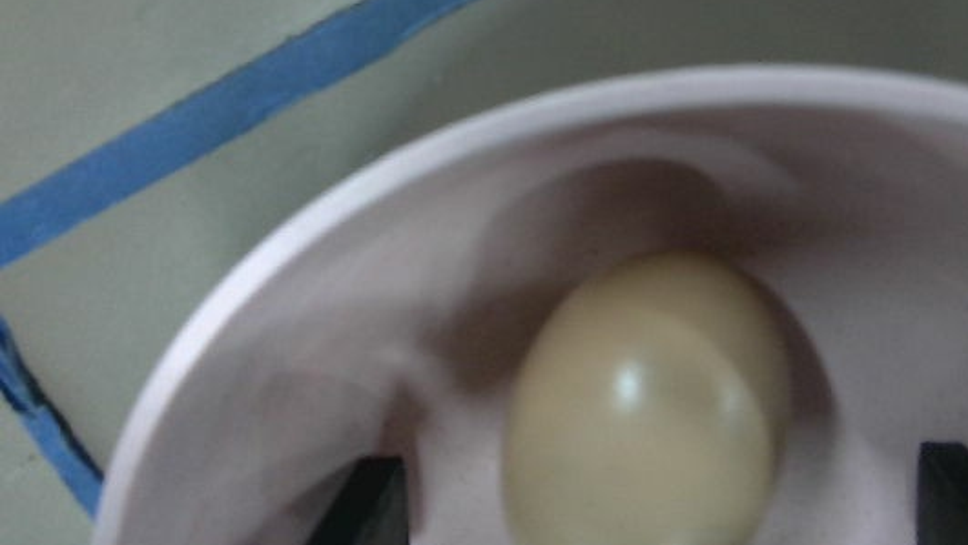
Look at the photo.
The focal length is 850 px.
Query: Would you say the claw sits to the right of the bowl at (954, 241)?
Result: No.
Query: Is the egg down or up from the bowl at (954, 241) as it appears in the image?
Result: down
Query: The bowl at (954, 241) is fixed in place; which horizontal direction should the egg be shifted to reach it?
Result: right
